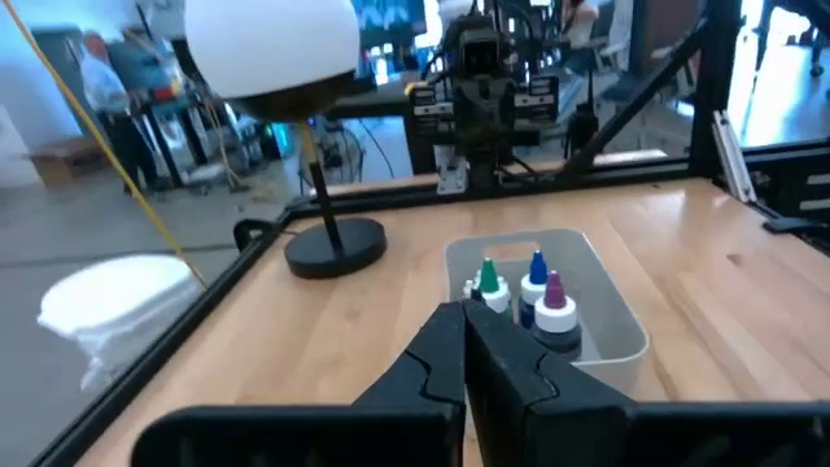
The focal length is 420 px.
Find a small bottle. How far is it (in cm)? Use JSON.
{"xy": [558, 330], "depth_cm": 28.6}
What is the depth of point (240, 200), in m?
3.751
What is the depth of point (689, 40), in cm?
62.9
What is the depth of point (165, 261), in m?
1.319
